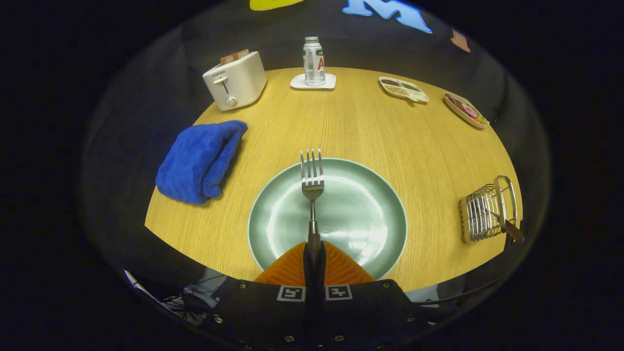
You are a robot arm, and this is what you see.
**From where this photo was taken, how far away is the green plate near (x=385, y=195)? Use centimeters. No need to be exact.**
19 centimeters

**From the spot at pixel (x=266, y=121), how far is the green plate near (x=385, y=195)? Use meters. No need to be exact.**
0.28 meters

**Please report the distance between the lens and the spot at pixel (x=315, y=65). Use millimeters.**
298 millimeters

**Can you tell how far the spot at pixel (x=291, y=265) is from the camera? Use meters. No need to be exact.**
0.10 meters

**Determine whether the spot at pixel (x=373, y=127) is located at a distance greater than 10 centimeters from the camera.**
yes

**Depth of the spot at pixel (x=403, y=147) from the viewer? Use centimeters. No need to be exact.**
26 centimeters

